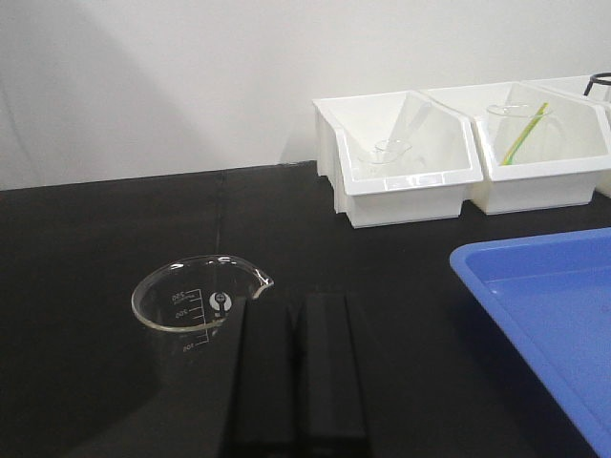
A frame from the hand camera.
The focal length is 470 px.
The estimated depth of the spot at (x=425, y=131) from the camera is 62.4 cm.
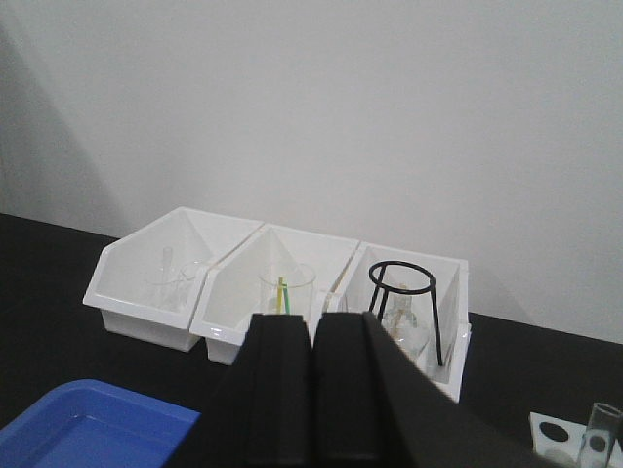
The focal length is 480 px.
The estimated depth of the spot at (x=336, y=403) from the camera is 8.6 cm.
